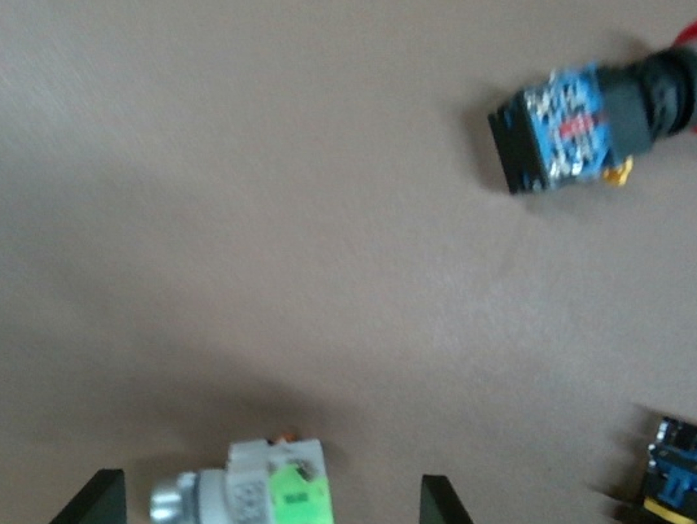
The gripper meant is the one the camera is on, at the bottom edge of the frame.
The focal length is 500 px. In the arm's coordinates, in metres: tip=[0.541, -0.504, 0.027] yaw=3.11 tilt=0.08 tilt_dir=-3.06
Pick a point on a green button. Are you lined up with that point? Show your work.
Green button: at (262, 516)
Spot straight below the gripper: (274, 503)
Error right in the image ≈ -0.004 m
Error up in the image ≈ -0.005 m
Image right, in the arm's axes = (cos(yaw), sin(yaw)) = (cos(3.11), sin(3.11)) = (-1.000, 0.032)
Image up, in the arm's axes = (-sin(yaw), cos(yaw)) = (-0.032, -1.000)
Move = error right × image right + error up × image up = -0.004 × (-1.000, 0.032) + (-0.005) × (-0.032, -1.000) = (0.004, 0.005) m
Goal = tip + move = (0.541, -0.504) + (0.004, 0.005) = (0.545, -0.499) m
Length of the move = √(0.004² + 0.005²) = 0.006 m
Lined up (within 0.02 m)? 0.006 < 0.02, so yes
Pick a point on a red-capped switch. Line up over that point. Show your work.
Red-capped switch: at (592, 108)
Spot straight below the gripper: (274, 503)
Error right in the image ≈ 0.103 m
Error up in the image ≈ 0.124 m
Image right, in the arm's axes = (cos(yaw), sin(yaw)) = (cos(3.11), sin(3.11)) = (-1.000, 0.032)
Image up, in the arm's axes = (-sin(yaw), cos(yaw)) = (-0.032, -1.000)
Move = error right × image right + error up × image up = 0.103 × (-1.000, 0.032) + 0.124 × (-0.032, -1.000) = (-0.107, -0.121) m
Goal = tip + move = (0.541, -0.504) + (-0.107, -0.121) = (0.434, -0.625) m
Length of the move = √((-0.107)² + (-0.121)²) = 0.162 m
Lined up already (within 0.02 m)? 0.162 ≥ 0.02, so no
